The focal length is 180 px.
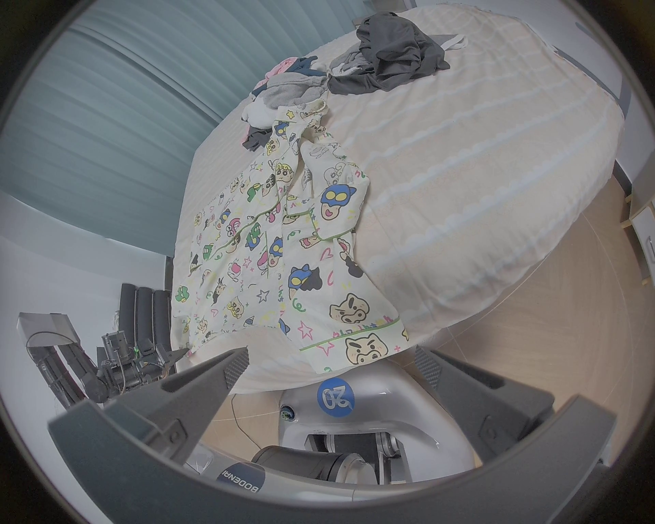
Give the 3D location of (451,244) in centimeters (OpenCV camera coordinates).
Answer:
(14.8, -2.1, 18.2)

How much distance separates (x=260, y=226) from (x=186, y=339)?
0.389m

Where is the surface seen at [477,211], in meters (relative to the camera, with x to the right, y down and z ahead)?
(0.185, -0.062, 0.172)

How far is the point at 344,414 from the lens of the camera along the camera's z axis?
324 millimetres

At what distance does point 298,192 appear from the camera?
0.316m

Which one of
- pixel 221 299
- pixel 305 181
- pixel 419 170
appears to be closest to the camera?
pixel 419 170

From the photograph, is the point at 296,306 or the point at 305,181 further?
the point at 305,181

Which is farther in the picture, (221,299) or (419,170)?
(221,299)

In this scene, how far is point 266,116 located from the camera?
38.6 centimetres

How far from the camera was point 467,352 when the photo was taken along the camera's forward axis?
16.73 inches

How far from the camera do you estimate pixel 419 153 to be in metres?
0.222

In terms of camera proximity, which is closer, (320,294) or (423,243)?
(423,243)

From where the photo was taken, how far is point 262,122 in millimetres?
398

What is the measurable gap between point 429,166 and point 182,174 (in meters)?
1.841

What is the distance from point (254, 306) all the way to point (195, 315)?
0.234m

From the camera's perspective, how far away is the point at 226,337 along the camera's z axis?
30.1 cm

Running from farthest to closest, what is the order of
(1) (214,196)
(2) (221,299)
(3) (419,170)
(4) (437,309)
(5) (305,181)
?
(1) (214,196)
(2) (221,299)
(5) (305,181)
(3) (419,170)
(4) (437,309)

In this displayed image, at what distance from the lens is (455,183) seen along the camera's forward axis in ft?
0.621

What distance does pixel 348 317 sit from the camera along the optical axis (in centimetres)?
21.4

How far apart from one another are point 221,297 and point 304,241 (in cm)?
23.0

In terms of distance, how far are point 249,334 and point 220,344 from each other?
96 millimetres

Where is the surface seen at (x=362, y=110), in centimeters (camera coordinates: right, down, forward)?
(7.5, -32.3, 30.0)

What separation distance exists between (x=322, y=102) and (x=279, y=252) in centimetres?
34.8
